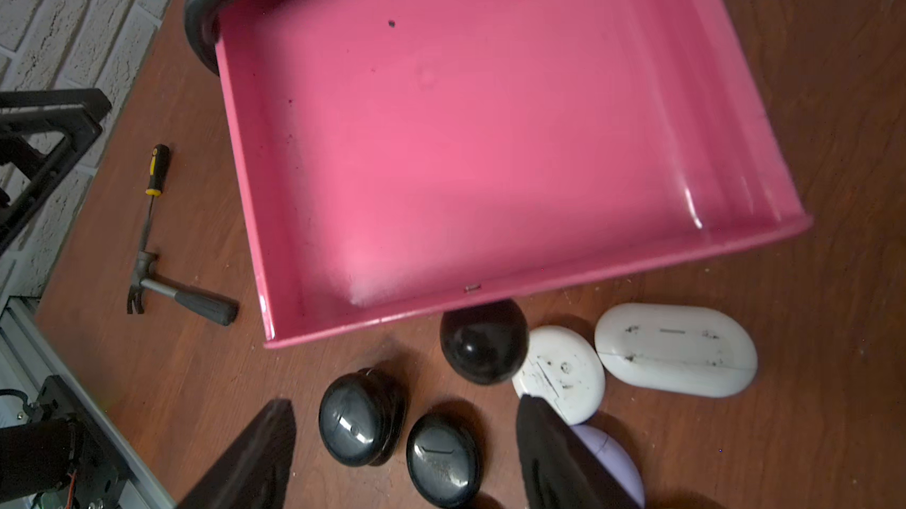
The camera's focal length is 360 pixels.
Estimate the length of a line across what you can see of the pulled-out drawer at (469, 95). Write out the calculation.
Physical size: about 17.2 cm
Edges: (233, 145), (736, 39)
Apparent size = sqrt((736 - 233)^2 + (145 - 39)^2) = 514 px
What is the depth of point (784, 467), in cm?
16.8
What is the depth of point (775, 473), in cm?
16.9
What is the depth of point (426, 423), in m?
0.227
